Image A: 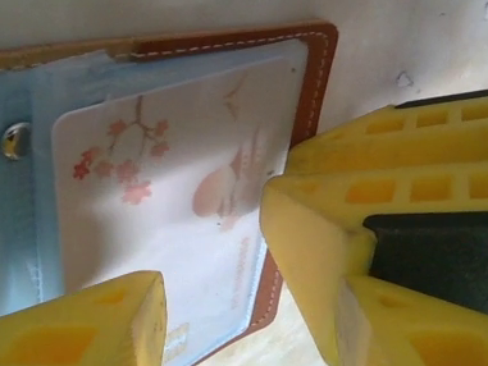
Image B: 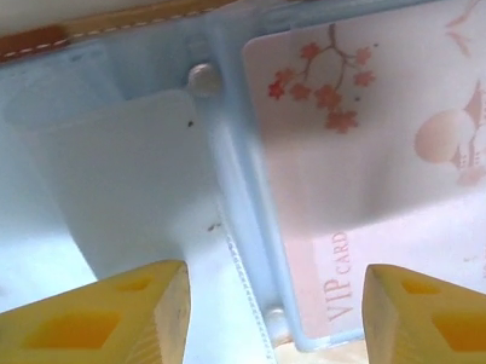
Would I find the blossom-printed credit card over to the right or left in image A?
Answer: left
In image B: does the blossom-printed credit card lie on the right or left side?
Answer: right
